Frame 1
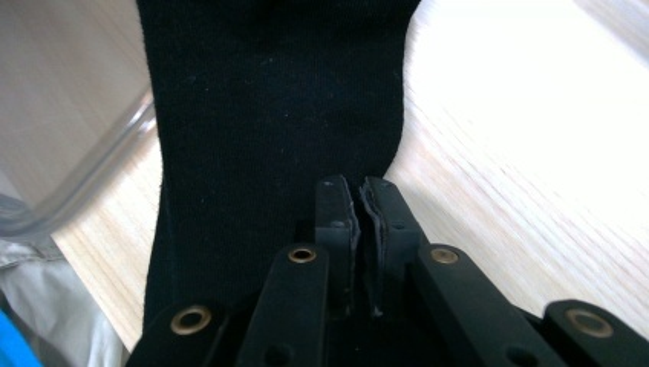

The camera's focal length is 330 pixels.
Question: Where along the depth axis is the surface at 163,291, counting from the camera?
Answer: 10.7 centimeters

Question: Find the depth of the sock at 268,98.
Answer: 10.4 centimeters

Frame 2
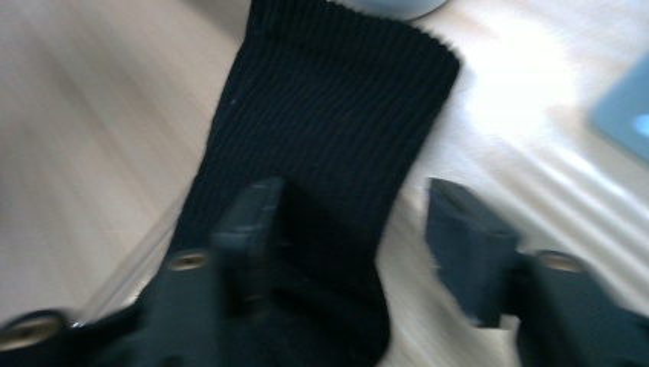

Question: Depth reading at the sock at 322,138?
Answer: 10.0 centimeters

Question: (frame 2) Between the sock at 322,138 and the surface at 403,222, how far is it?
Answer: 4.7 centimeters

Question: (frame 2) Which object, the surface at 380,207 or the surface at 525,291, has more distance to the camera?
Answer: the surface at 380,207

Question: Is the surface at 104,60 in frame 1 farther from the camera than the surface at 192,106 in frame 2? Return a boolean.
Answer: false

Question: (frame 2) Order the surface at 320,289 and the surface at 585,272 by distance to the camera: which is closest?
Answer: the surface at 585,272

